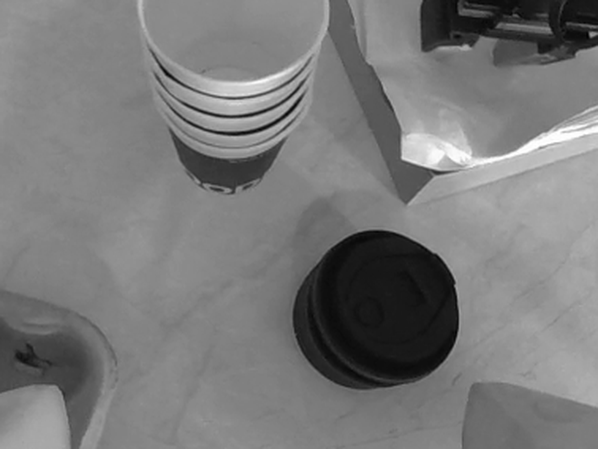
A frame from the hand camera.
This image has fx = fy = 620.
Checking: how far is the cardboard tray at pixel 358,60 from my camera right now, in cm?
44.9
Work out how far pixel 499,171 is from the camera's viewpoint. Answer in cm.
43.9
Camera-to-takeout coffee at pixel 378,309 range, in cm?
35.2
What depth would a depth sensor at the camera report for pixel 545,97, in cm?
46.0
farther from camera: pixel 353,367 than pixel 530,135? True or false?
False.
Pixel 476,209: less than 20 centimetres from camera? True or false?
False.
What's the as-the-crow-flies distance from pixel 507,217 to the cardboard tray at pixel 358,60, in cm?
15.7
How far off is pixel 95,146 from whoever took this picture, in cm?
43.0
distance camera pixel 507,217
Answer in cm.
46.0
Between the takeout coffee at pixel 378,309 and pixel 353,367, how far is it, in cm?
3.5
